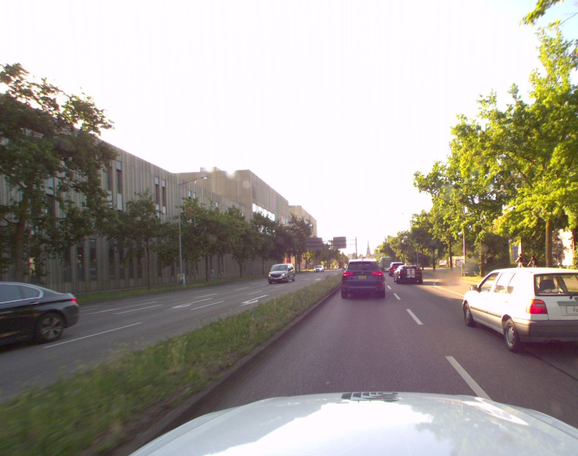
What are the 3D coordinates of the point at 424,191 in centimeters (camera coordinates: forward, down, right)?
(2785, -309, 1138)

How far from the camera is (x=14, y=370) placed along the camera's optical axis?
6.31 meters

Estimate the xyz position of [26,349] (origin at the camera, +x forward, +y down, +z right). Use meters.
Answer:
(8.32, 2.51, -5.22)

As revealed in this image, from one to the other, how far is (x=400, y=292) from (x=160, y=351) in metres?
13.5

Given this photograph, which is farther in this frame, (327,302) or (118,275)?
(118,275)

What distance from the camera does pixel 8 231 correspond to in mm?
23285

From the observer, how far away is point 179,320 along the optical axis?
1088cm

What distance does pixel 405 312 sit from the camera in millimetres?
10060

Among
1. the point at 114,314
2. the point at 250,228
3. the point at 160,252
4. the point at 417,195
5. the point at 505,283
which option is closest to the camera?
the point at 505,283

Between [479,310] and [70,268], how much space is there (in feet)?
109

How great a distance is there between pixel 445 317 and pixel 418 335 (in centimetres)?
264

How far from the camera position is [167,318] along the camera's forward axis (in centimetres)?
1188

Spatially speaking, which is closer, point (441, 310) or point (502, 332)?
point (502, 332)

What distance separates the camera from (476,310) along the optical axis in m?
6.75

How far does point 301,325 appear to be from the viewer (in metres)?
8.72

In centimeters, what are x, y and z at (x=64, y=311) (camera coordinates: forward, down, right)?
(969, 205, -525)

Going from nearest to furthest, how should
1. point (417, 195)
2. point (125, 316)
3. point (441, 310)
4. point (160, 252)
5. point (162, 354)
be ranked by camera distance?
1. point (162, 354)
2. point (441, 310)
3. point (125, 316)
4. point (417, 195)
5. point (160, 252)

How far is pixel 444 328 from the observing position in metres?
7.21

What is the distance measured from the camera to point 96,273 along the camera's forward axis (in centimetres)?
3492

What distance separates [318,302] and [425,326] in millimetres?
5201

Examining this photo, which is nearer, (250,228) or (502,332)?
(502,332)

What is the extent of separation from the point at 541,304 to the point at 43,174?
62.7 feet

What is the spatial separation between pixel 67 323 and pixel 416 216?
42.4 m
